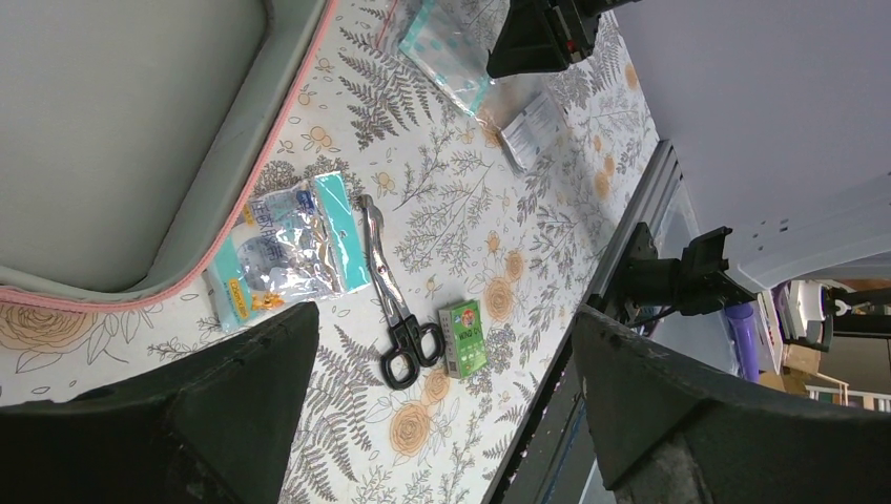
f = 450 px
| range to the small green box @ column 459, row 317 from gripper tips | 224 millimetres |
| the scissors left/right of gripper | Left |
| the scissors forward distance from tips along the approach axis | 98 millimetres |
